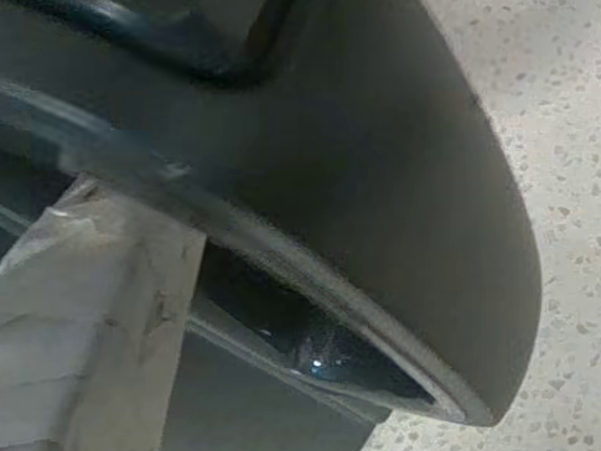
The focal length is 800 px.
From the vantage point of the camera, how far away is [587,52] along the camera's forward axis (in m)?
0.28

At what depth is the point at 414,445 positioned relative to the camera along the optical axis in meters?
0.25

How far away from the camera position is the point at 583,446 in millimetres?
230

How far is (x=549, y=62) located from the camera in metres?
0.28

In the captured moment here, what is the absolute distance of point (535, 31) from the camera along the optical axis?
29.1 centimetres
